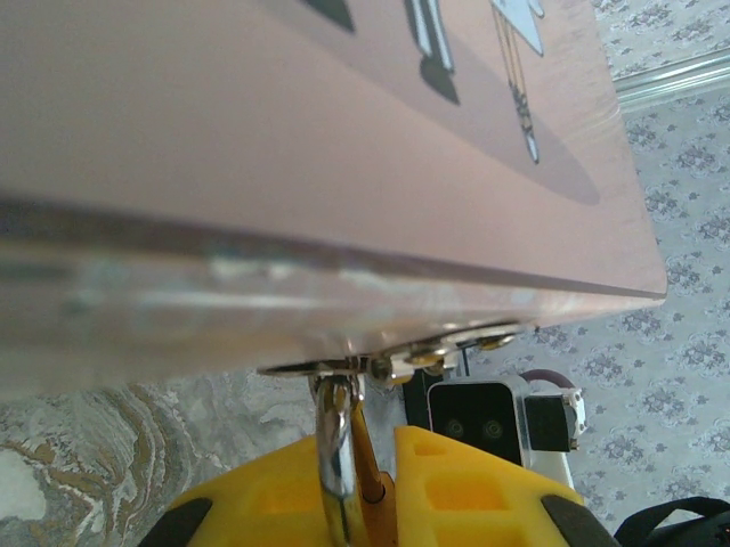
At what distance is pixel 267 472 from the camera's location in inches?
2.67

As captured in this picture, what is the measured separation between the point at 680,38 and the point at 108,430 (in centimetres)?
81.5

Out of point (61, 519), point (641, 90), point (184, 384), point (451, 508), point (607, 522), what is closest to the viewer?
point (451, 508)

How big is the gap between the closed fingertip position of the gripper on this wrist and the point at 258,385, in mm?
128

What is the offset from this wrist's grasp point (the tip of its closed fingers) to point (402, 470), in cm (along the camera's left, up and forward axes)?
(-0.3, 0.5, -2.5)

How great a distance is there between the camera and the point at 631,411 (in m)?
0.630

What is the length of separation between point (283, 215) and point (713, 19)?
0.814 m

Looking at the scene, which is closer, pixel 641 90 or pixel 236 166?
pixel 236 166

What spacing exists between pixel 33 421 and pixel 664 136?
833 millimetres

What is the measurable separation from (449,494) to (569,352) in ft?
2.221

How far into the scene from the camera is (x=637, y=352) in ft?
2.112

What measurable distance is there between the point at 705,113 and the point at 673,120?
0.042 m

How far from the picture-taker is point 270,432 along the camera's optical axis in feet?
0.690

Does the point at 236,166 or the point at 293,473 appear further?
the point at 293,473

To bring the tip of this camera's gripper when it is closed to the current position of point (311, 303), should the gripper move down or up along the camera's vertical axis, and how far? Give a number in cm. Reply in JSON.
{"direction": "up", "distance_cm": 3.2}

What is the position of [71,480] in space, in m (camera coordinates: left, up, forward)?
(0.080, -0.055, 0.118)

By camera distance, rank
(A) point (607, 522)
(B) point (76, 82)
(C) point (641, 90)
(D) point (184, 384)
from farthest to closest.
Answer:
(C) point (641, 90) → (A) point (607, 522) → (D) point (184, 384) → (B) point (76, 82)

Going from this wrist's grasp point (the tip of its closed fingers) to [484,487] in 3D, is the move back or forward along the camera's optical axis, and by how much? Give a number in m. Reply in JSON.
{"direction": "back", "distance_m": 0.027}

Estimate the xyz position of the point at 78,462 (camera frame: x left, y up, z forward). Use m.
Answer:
(0.080, -0.051, 0.120)

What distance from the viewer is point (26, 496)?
0.107 metres

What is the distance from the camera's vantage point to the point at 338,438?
63 mm

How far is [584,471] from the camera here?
63.1 cm

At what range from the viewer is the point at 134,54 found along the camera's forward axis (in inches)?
1.28

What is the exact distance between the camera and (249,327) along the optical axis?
42 mm

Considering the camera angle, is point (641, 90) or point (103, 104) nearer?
point (103, 104)

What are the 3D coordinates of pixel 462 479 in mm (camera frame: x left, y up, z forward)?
(-14, -32, 69)

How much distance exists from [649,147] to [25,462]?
0.823 m
